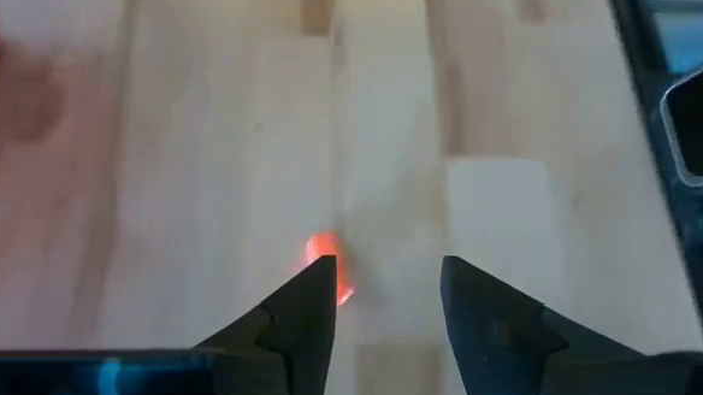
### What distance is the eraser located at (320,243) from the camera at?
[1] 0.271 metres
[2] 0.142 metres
[2] 0.142 metres

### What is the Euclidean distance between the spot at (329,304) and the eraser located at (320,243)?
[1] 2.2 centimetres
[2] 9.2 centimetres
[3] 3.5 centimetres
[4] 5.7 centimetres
[4] 5.7 centimetres

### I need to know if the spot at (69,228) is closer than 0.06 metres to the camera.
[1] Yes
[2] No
[2] No

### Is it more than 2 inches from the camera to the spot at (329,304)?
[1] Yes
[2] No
[1] Yes

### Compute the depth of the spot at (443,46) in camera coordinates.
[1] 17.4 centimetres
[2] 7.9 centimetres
[1] 17.4 centimetres

